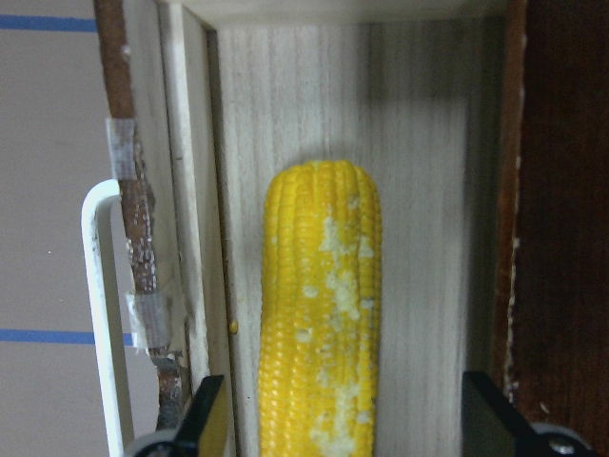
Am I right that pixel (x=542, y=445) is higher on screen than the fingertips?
No.

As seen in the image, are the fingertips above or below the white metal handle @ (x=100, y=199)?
In the image, the fingertips are below the white metal handle @ (x=100, y=199).

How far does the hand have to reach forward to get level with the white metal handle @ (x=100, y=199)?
Roughly 0.037m ahead of the tips.

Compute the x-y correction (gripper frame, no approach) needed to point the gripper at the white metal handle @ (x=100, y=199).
It's 0.102m left and 0.067m up in the gripper's frame.

